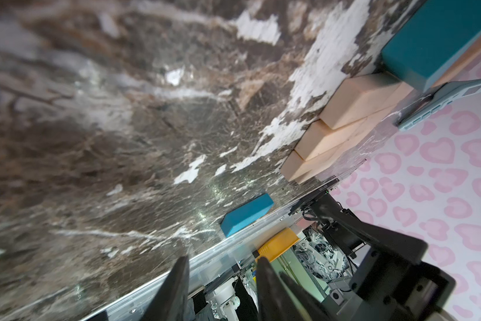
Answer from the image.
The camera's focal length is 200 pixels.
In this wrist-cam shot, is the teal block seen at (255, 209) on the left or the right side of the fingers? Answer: right
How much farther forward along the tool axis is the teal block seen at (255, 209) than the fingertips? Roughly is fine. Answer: 4 inches
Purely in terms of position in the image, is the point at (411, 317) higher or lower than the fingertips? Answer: lower
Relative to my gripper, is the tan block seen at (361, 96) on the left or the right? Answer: right
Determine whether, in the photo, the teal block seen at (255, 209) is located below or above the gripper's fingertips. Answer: above
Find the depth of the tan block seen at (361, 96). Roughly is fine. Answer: 5 inches
